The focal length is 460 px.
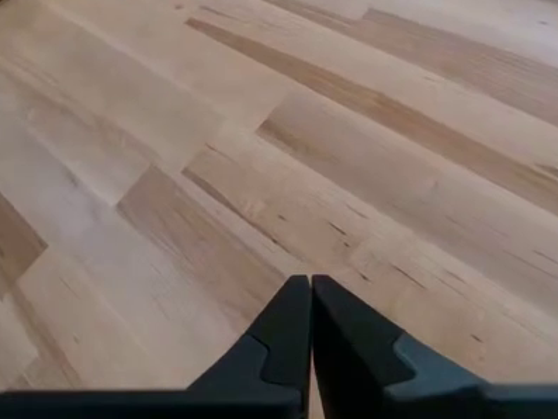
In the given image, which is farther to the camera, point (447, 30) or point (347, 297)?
point (447, 30)

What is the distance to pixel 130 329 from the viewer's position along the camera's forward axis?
25.3 centimetres

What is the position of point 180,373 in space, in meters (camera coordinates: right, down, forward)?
(-0.051, 0.085, 0.235)

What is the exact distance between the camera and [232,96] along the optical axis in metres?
0.30

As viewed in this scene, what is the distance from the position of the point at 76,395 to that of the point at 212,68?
308 mm

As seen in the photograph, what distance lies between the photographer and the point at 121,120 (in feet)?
1.06

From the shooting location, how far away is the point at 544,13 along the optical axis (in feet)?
0.89

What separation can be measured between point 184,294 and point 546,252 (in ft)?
0.60

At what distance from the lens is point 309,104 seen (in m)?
0.29

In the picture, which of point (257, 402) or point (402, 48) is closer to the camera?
point (257, 402)

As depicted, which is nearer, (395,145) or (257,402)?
(257,402)

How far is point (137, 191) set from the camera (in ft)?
0.96

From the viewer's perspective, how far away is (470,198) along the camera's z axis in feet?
0.77

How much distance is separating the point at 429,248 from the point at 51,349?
219 millimetres

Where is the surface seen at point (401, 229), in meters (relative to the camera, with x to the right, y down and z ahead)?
(0.063, 0.011, 0.238)

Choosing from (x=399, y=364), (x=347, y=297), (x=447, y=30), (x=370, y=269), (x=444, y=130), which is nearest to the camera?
(x=399, y=364)

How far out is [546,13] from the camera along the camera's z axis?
270 mm

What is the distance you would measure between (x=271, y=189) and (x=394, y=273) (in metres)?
0.09

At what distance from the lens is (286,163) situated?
0.27 m

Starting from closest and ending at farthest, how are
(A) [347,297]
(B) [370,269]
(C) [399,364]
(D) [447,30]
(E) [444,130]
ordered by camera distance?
(C) [399,364] < (A) [347,297] < (B) [370,269] < (E) [444,130] < (D) [447,30]

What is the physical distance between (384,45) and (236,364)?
0.27 metres

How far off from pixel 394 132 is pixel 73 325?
0.709 feet

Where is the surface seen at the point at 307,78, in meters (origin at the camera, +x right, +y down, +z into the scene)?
(0.018, -0.084, 0.296)
